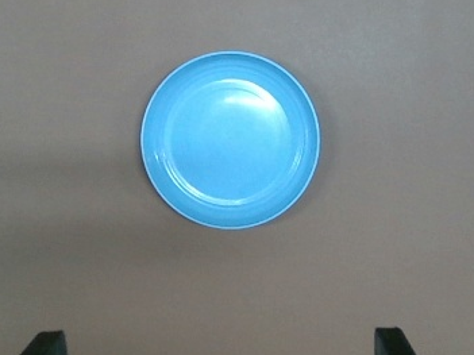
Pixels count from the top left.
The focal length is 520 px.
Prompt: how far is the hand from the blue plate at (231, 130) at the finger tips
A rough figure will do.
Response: 44 centimetres

